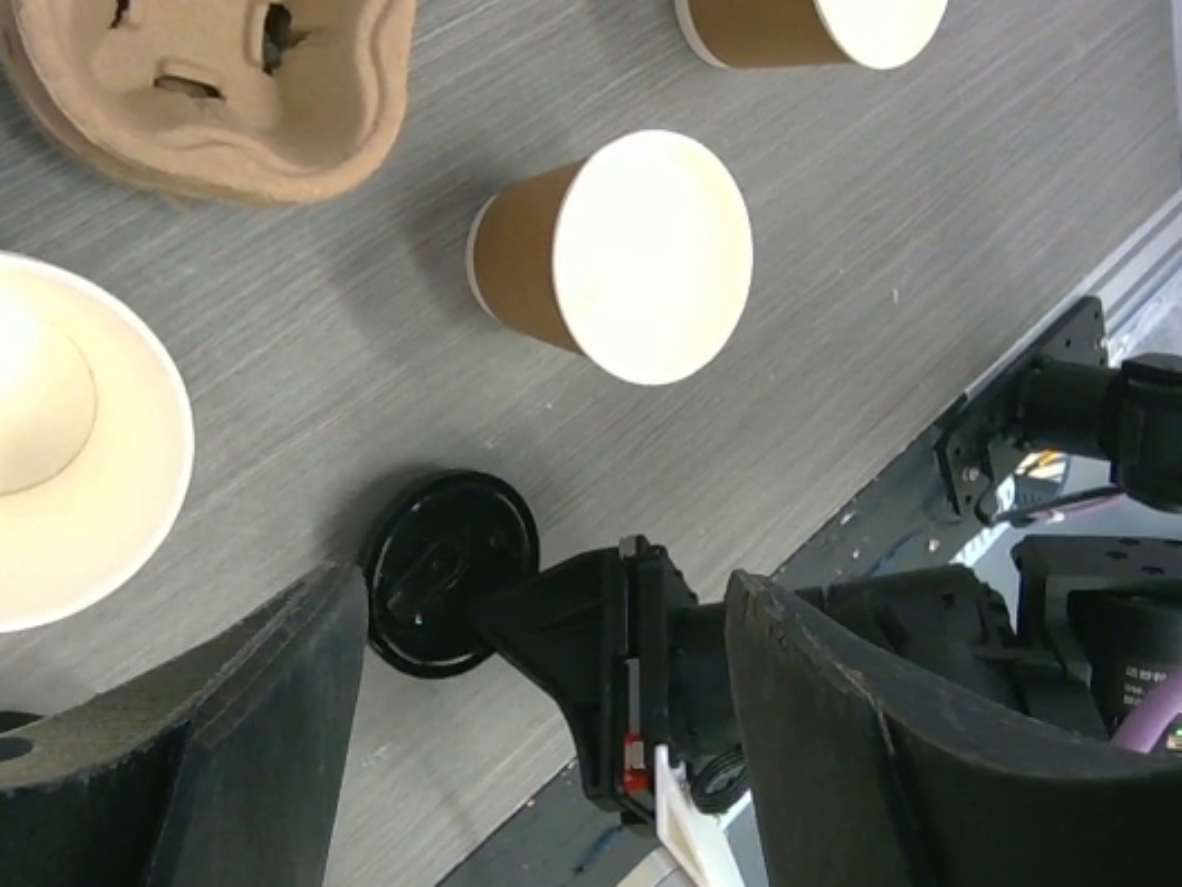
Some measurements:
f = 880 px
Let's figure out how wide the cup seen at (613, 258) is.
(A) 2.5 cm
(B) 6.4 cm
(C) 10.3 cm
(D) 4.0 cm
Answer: (C) 10.3 cm
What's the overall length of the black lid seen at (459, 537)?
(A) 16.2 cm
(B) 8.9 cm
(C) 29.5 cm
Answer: (B) 8.9 cm
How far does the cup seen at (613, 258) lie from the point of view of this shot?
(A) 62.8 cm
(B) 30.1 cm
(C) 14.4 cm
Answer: (B) 30.1 cm
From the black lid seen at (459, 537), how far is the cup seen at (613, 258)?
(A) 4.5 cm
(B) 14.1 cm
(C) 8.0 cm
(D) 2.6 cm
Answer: (B) 14.1 cm
